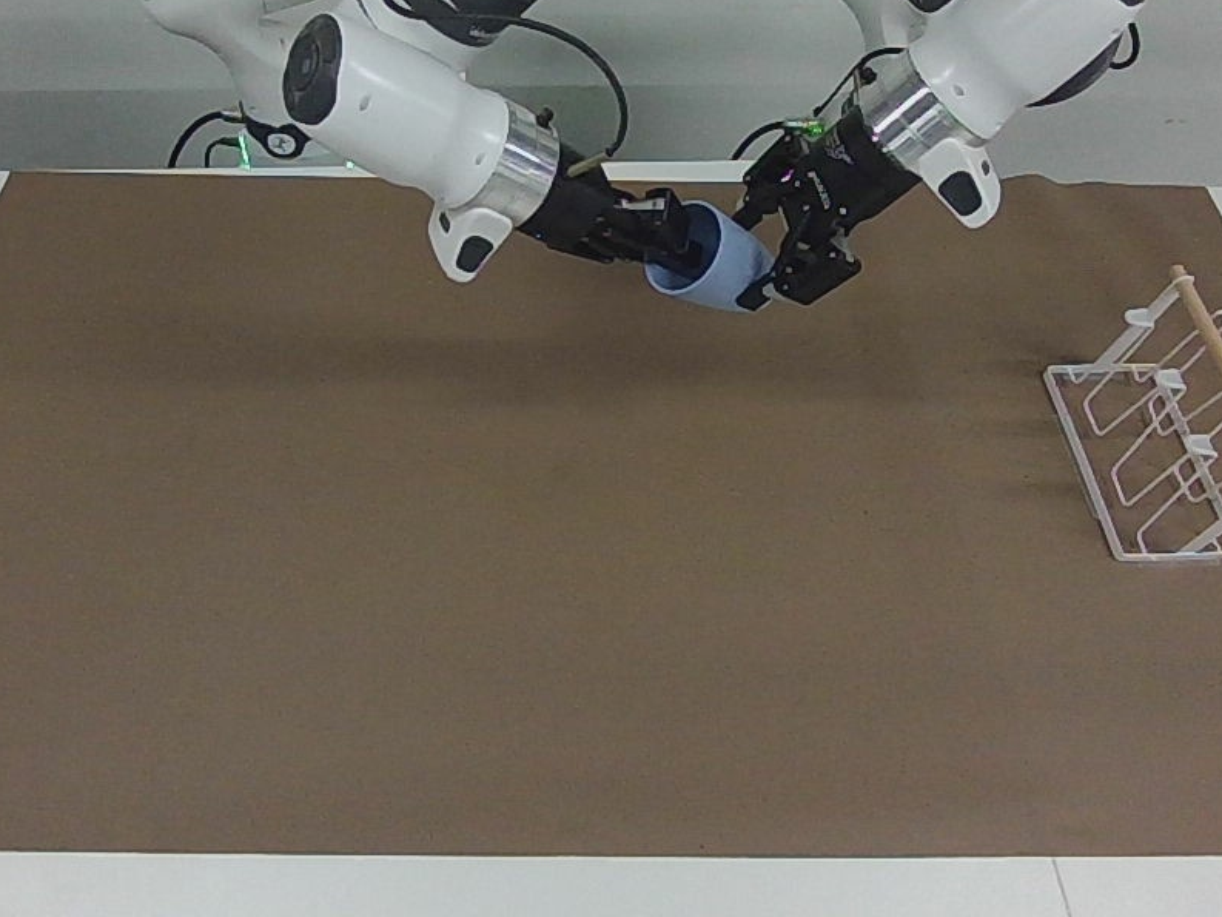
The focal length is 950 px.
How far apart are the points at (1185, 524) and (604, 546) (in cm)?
59.2
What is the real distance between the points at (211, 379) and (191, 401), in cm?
3.3
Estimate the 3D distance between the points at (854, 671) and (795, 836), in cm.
15.8
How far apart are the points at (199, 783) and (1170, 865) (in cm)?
81.6
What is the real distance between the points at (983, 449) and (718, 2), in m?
1.08
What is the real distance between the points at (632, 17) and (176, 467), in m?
1.21
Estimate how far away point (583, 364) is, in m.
1.07
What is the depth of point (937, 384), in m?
1.05
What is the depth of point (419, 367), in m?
1.07
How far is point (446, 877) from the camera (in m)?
0.77
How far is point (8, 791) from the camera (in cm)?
80.3
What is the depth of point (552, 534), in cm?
94.8
